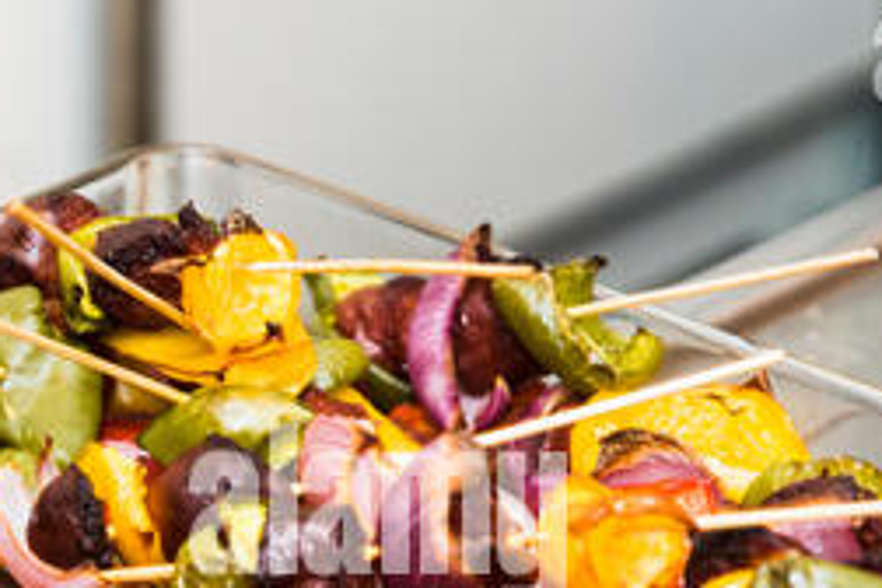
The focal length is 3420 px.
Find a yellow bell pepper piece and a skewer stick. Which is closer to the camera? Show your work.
Yellow bell pepper piece: pixel (701, 432), depth ≈ 95.3 cm
Skewer stick: pixel (855, 509), depth ≈ 85.1 cm
Depths: 85.1 < 95.3
Closer to the camera: skewer stick
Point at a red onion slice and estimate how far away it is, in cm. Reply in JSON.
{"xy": [15, 547], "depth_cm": 88.4}
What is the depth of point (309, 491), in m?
0.857
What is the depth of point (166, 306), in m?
0.933
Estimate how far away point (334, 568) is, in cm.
84.7
